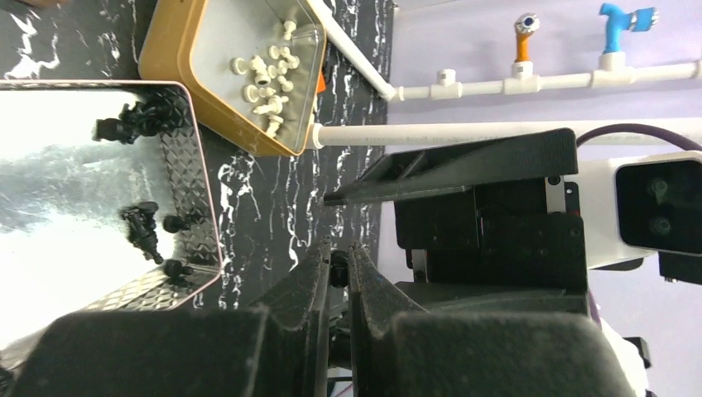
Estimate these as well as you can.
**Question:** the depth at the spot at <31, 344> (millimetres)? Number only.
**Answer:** 233

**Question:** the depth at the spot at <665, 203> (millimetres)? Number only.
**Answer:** 164

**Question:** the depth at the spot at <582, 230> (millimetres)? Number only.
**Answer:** 176

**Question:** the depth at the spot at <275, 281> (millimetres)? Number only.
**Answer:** 489

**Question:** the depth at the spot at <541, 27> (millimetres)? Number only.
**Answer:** 773

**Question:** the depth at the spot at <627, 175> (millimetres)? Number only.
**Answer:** 179

